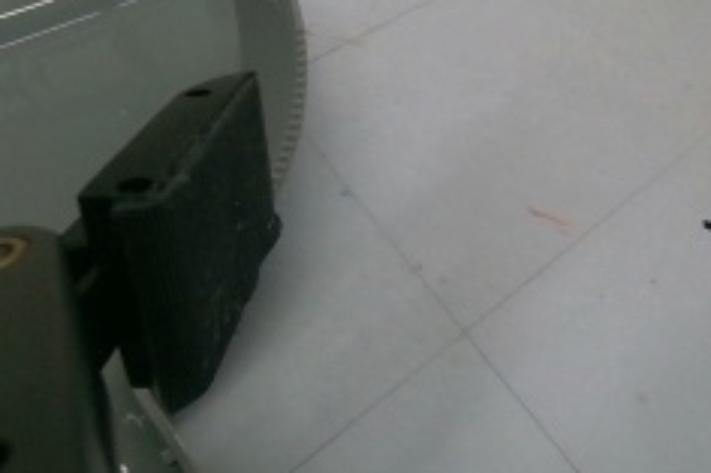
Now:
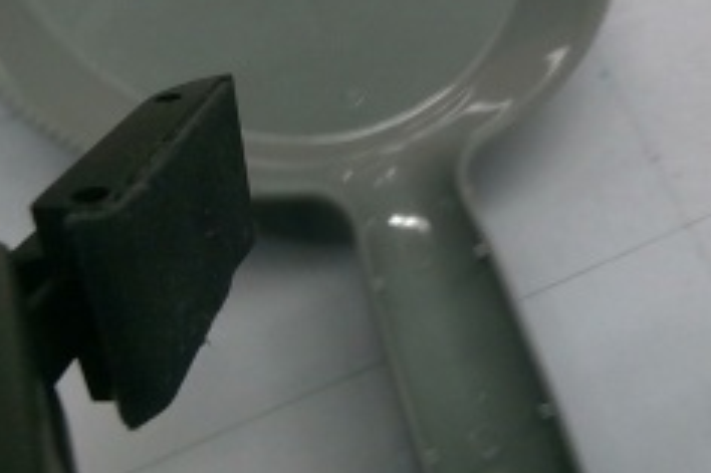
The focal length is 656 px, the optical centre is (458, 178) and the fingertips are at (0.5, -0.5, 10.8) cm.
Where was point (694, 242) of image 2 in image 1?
[474, 349]
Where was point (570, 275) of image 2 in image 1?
[341, 429]
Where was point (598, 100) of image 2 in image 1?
[342, 223]
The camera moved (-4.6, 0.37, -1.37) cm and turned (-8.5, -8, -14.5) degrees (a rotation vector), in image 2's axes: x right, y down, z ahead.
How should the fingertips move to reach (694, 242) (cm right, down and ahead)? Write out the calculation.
In image 1: (474, 349)
Lens distortion: small
With the camera's turn undone = (474, 349) rotated by (8.5, 8, 14.5) degrees = (533, 260)
Parallax in x = 533 - 694 = -161 px
Pixels from centre = 533 - 458 = 75 px
Depth = (focal length · move right - pixels from centre · move ahead) / parallax = (656 · (-4.6) - 75 · (-1.37)) / (-161) = (-3017.6 - (-102.75)) / (-161) = -2914.85 / (-161) = 18.1 cm
Right of the camera = (x - centre x) · depth / focal length = (694 - 458) · 18.1 / 656 = 6.5 cm
Down from the camera = (y - centre y) · depth / focal length = (242 - 178) · 18.1 / 656 = 1.8 cm
Offset = (right, down, depth) - fingertips = (6.5, 1.8, 18.1) - (0.5, -0.5, 10.8) = (6.0, 2.3, 7.3) cm
Is that point where the fingertips would close? no
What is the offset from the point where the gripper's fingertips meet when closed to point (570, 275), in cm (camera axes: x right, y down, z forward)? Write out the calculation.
In image 1: (341, 429)
Lens distortion: small
With the camera's turn undone = (341, 429) rotated by (8.5, 8, 14.5) degrees = (392, 296)
Parallax in x = 392 - 570 = -178 px
Pixels from centre = 392 - 458 = -66 px
Depth = (focal length · move right - pixels from centre · move ahead) / parallax = (656 · (-4.6) - (-66) · (-1.37)) / (-178) = (-3017.6 - 90.42) / (-178) = -3108.02 / (-178) = 17.5 cm
Right of the camera = (x - centre x) · depth / focal length = (570 - 458) · 17.5 / 656 = 3.0 cm
Down from the camera = (y - centre y) · depth / focal length = (275 - 178) · 17.5 / 656 = 2.6 cm
Offset = (right, down, depth) - fingertips = (3.0, 2.6, 17.5) - (0.5, -0.5, 10.8) = (2.5, 3.1, 6.7) cm
Is that point where the fingertips would close? no
